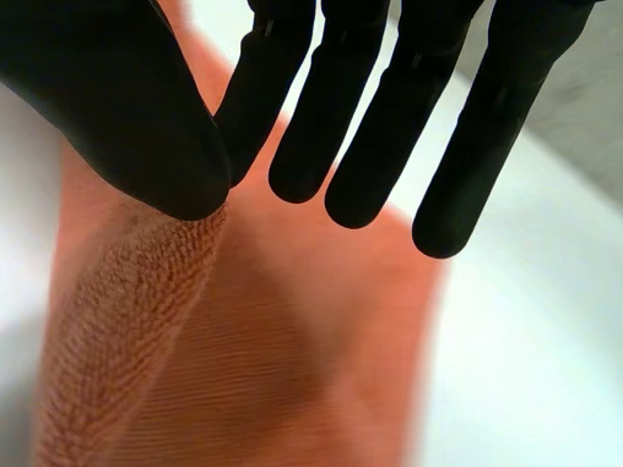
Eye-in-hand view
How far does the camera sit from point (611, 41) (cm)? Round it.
61
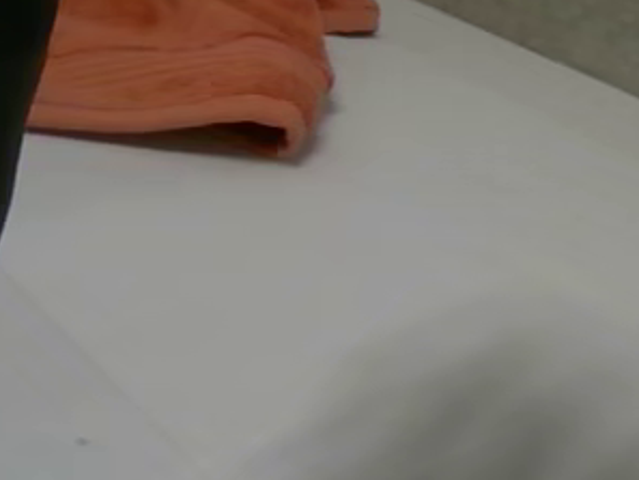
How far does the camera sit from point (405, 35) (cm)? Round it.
67
